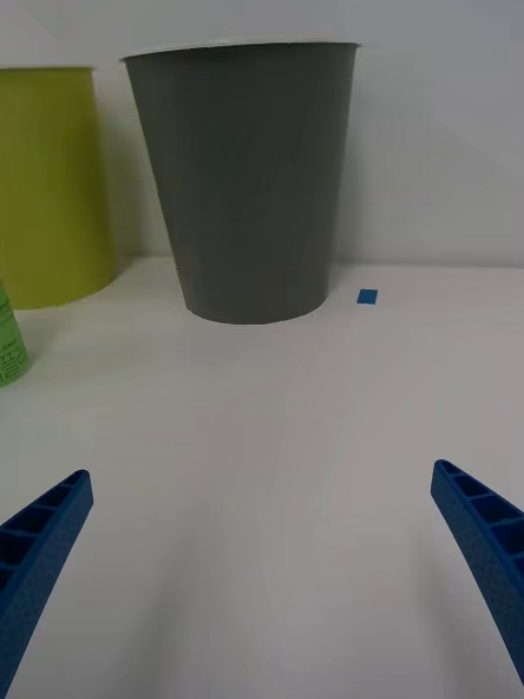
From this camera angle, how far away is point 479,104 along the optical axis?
18.54 inches

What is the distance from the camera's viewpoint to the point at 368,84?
0.483m

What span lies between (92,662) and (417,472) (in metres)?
0.188

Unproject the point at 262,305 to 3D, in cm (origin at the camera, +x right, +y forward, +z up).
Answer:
(0.1, 43.6, 4.2)

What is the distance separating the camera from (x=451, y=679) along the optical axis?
0.179 metres

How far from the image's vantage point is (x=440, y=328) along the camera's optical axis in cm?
41.9

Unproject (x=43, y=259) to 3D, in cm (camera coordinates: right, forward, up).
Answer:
(-22.9, 48.0, 9.4)

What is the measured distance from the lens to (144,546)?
0.237 meters

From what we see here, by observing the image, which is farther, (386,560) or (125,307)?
(125,307)

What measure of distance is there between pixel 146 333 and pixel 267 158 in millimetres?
194

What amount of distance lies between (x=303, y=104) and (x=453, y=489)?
0.310 m

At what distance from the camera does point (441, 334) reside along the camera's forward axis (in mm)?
411

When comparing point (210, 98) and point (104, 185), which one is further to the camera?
point (104, 185)

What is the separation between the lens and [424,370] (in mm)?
363

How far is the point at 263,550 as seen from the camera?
23.2 cm

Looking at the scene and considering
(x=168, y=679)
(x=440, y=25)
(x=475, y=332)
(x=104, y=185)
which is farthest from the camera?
(x=104, y=185)

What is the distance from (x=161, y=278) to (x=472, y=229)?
1.230 ft

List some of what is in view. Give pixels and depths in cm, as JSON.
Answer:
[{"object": "gray bin", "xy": [247, 180], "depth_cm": 37.1}]
